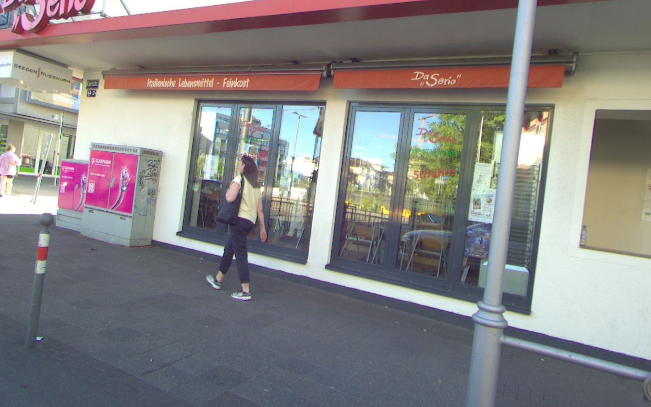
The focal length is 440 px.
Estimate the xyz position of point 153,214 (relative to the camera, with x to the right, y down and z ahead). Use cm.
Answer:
(-317, 19, 800)

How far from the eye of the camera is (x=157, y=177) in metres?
8.03

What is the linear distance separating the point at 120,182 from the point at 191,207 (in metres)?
1.38

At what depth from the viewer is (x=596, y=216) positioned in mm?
6773

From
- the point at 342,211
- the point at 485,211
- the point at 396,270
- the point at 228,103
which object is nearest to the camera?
the point at 485,211

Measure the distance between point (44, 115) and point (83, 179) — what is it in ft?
67.3

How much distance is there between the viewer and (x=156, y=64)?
25.9ft

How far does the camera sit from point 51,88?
8.81 m

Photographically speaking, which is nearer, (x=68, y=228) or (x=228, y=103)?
(x=228, y=103)

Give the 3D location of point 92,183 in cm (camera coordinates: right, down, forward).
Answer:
(-442, -37, 817)

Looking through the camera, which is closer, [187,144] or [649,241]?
[649,241]

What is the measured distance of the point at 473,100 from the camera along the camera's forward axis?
563 centimetres

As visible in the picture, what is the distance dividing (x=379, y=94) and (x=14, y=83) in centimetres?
742

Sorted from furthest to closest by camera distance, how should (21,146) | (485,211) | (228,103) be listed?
1. (21,146)
2. (228,103)
3. (485,211)

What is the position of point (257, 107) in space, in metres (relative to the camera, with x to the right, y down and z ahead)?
(-1.13, -1.53, 7.21)

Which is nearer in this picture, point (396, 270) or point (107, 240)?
point (396, 270)

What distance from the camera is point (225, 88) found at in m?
6.92

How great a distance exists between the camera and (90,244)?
767cm

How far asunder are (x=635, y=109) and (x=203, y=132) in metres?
6.42

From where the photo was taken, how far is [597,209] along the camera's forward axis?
22.2 ft

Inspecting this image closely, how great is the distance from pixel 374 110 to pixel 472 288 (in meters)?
2.64

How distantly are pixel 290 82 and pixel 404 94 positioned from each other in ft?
5.41

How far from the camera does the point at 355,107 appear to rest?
6431 millimetres
